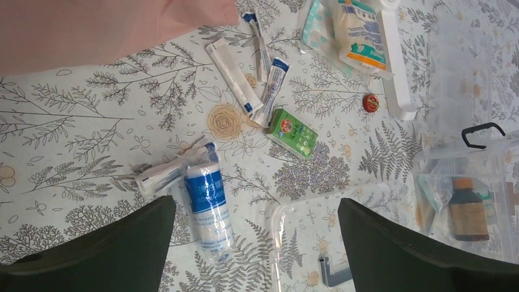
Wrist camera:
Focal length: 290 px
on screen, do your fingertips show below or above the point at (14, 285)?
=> In the camera image, the fingertips are above the point at (14, 285).
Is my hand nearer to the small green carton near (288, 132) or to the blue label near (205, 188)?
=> Measured against the small green carton and the blue label near (205, 188), the gripper tips sit closer to the blue label.
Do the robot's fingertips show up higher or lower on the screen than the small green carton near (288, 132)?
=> The robot's fingertips are lower in the picture.
